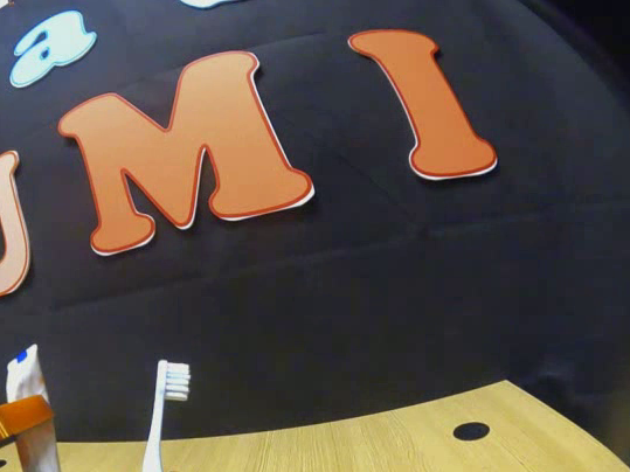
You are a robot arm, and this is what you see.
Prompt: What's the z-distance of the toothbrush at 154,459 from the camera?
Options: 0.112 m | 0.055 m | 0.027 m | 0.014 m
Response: 0.112 m

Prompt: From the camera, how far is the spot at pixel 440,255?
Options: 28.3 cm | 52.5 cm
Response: 52.5 cm

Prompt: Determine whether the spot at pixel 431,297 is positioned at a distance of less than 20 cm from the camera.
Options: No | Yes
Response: No

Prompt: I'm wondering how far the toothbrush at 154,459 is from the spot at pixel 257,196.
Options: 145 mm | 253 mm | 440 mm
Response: 440 mm

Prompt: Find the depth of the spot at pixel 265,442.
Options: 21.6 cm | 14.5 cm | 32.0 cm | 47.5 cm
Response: 47.5 cm

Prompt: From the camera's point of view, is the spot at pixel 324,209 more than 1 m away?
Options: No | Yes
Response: No

